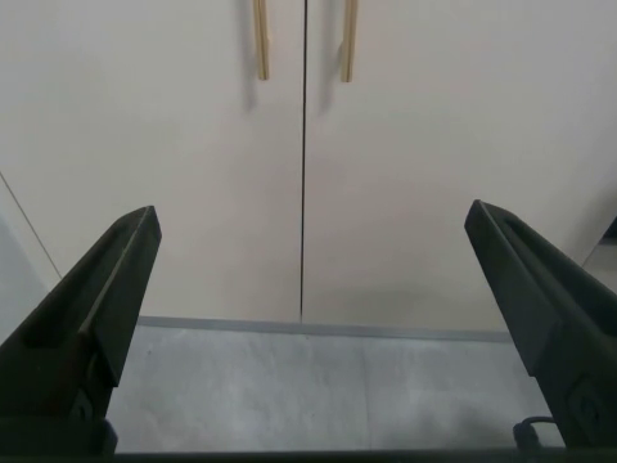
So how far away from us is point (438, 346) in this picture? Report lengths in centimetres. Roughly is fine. ~80cm
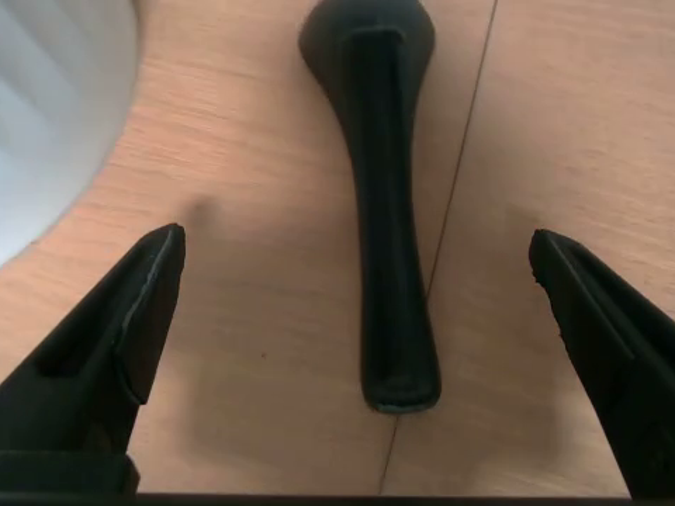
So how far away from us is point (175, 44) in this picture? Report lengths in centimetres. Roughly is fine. ~17cm
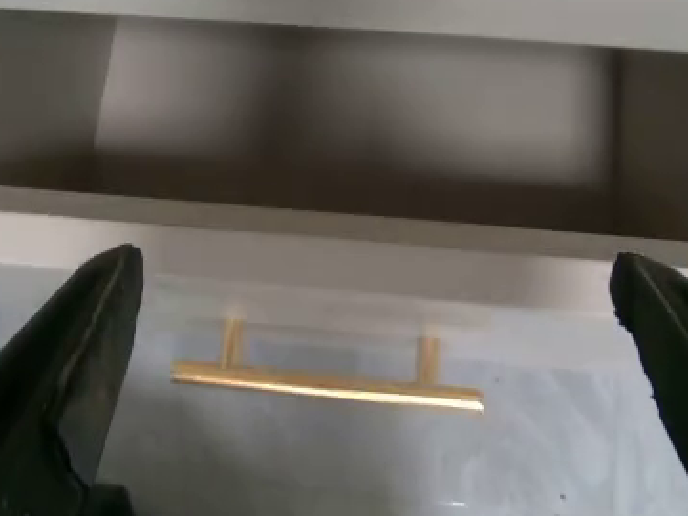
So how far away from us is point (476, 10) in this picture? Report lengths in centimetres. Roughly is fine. ~19cm
